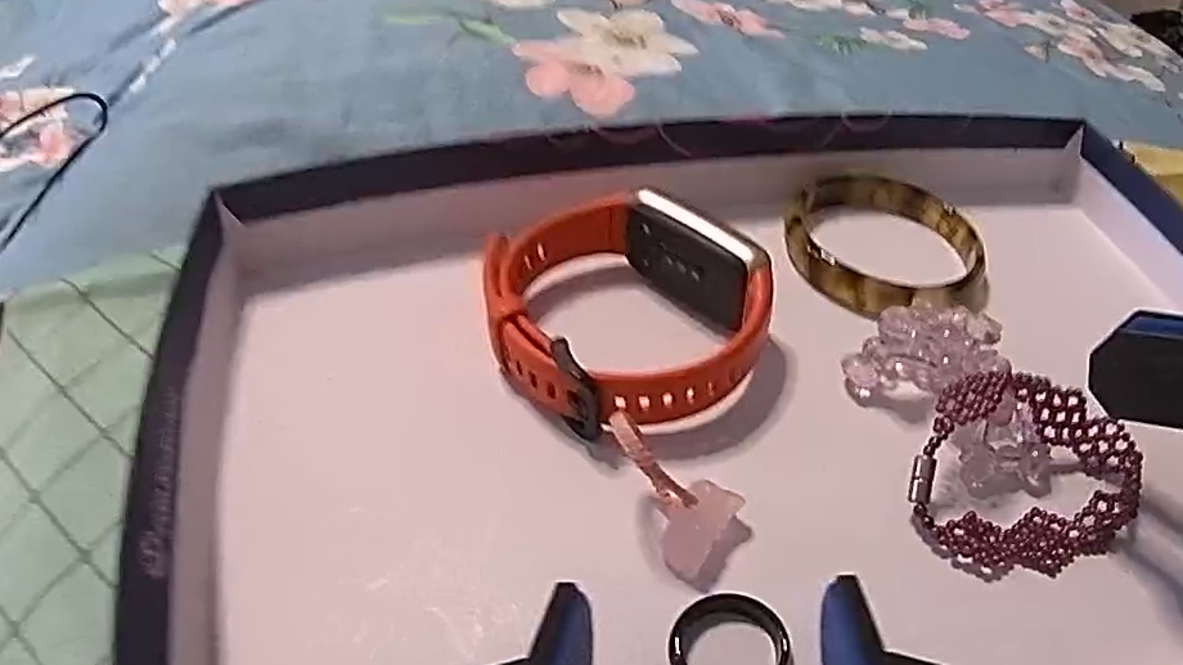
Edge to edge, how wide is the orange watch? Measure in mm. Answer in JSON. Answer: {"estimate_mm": 66}
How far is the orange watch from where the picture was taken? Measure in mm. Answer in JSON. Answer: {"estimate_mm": 195}
